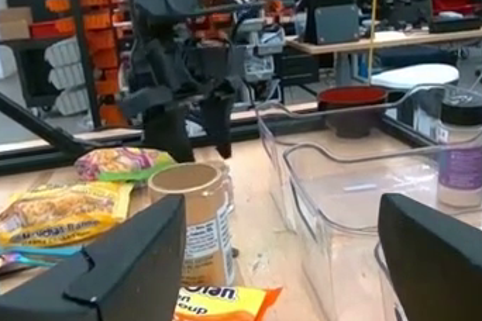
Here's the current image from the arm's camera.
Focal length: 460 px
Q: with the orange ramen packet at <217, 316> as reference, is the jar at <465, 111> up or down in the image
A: up
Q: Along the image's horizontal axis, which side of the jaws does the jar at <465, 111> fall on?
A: right
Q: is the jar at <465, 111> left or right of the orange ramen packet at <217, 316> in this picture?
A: right
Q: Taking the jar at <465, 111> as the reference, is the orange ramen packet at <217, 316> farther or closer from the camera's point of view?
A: closer
